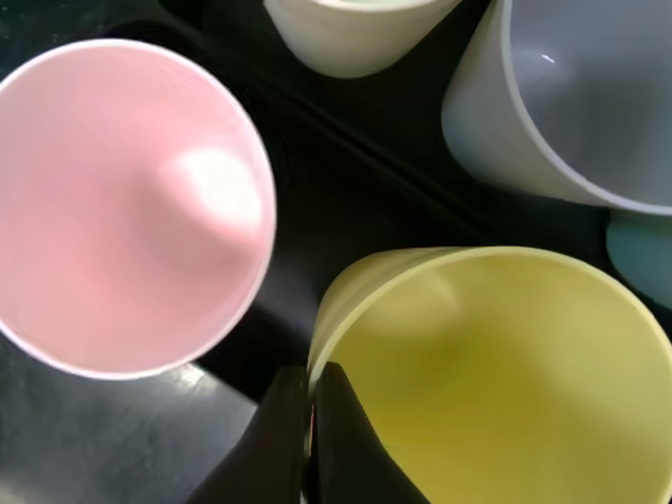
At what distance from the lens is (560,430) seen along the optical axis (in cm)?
11.6

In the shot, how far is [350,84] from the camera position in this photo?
0.568 feet

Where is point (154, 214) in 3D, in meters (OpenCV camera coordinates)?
(-0.066, -0.013, 0.158)

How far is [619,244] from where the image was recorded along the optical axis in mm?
176

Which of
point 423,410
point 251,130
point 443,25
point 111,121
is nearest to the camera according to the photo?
point 251,130

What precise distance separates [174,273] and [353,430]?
0.105 meters

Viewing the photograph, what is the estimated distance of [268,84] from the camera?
0.558ft

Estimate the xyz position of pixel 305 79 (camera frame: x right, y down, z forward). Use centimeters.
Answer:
(-1.2, -6.5, 17.1)

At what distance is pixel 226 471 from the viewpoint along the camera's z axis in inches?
2.44

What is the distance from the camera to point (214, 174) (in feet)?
0.547

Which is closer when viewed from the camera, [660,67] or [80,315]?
[80,315]

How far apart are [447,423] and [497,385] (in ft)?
0.062

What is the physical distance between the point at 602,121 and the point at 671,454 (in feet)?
0.367

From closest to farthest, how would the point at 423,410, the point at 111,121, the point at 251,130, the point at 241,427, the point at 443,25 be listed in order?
the point at 241,427 < the point at 251,130 < the point at 111,121 < the point at 423,410 < the point at 443,25

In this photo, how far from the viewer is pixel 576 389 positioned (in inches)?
4.50

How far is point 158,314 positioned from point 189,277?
29mm

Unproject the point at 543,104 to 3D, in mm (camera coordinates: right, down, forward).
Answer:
(76, -54, 175)

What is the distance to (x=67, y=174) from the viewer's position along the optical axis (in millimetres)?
121

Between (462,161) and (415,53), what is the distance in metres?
0.045

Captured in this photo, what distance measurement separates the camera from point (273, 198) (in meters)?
0.101

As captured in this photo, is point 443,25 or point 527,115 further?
point 443,25

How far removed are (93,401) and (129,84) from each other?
5.24 inches
